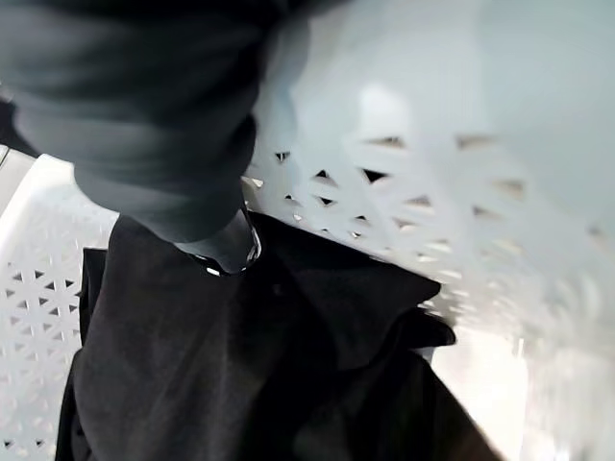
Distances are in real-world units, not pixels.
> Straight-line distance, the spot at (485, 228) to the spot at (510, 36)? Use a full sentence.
The Euclidean distance from the spot at (485, 228) to the spot at (510, 36) measures 4.1 centimetres.
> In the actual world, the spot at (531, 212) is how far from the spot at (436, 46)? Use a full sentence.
The 3D distance between the spot at (531, 212) and the spot at (436, 46) comes to 3.6 centimetres.
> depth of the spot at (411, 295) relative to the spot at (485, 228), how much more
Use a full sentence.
From the camera, the spot at (411, 295) is more distant than the spot at (485, 228) by 5.0 centimetres.
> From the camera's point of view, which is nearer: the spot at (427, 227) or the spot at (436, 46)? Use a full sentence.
Of the spot at (427, 227) and the spot at (436, 46), nearest the camera position is the spot at (436, 46).
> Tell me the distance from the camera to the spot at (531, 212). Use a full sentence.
The spot at (531, 212) lies at roughly 5.6 centimetres from the camera.
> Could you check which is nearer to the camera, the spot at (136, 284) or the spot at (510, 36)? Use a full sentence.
Of the spot at (136, 284) and the spot at (510, 36), the shallower in depth is the spot at (510, 36).
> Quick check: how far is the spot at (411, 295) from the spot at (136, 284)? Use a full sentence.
The distance separating the spot at (411, 295) and the spot at (136, 284) is roughly 11.4 centimetres.
